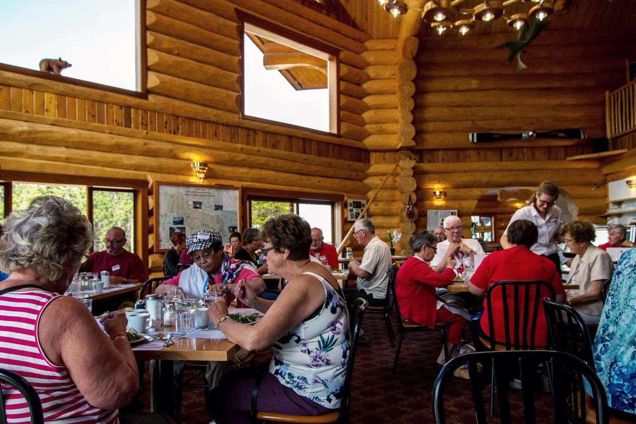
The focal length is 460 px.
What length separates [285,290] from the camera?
7.24ft

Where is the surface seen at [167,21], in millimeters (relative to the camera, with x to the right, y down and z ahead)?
(-2471, -3123, 7530)

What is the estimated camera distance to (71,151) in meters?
6.43

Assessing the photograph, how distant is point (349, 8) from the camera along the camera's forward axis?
10.5m

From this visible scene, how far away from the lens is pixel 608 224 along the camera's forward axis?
35.0 feet

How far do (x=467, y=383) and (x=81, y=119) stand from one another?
6.08 meters

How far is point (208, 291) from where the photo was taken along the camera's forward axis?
9.45ft

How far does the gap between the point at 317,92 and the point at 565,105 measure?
20.2ft

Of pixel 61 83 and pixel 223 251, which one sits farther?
pixel 61 83

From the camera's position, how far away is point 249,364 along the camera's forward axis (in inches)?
148

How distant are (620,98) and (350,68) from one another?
6326mm

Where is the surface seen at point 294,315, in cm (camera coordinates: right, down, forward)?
(-11, 50, 217)

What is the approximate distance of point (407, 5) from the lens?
804cm

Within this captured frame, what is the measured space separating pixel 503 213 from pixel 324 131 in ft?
31.5

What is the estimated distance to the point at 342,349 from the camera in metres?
2.32

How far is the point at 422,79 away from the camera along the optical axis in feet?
37.0

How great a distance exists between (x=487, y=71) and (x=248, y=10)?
6.12 m

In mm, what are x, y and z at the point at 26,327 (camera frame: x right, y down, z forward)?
(-907, 360, 1412)

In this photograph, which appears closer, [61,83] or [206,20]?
[61,83]

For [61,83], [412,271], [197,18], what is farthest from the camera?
[197,18]

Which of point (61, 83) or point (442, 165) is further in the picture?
point (442, 165)

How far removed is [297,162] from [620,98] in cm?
773

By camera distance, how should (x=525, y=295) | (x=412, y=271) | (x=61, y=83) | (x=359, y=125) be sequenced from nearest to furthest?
(x=525, y=295) < (x=412, y=271) < (x=61, y=83) < (x=359, y=125)
